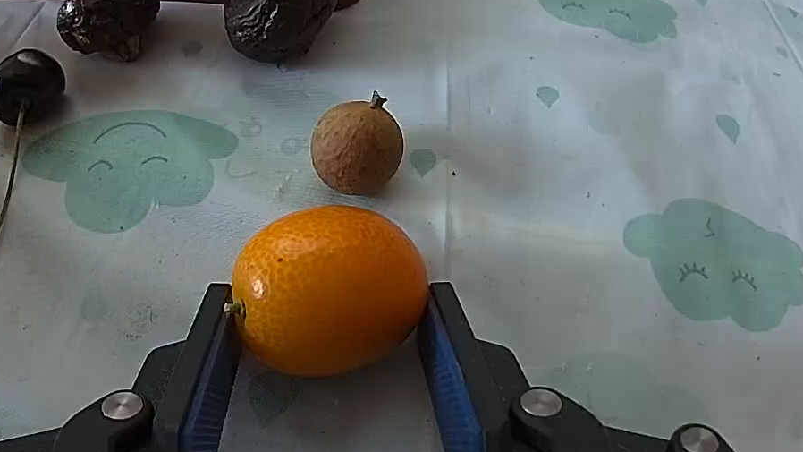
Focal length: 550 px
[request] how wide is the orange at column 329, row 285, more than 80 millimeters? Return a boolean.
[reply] false
